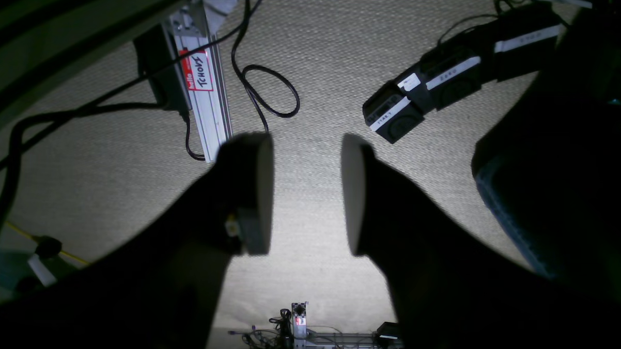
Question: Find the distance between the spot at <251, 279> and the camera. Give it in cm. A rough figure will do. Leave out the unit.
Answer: 117

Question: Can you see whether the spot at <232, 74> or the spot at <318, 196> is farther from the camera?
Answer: spot at <318, 196>

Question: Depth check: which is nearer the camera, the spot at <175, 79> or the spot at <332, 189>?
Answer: spot at <175, 79>

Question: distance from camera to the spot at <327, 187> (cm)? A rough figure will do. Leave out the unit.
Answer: 84

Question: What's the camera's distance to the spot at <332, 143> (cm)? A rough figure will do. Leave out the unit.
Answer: 74

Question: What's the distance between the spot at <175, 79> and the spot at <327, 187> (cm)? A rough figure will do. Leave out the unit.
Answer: 48

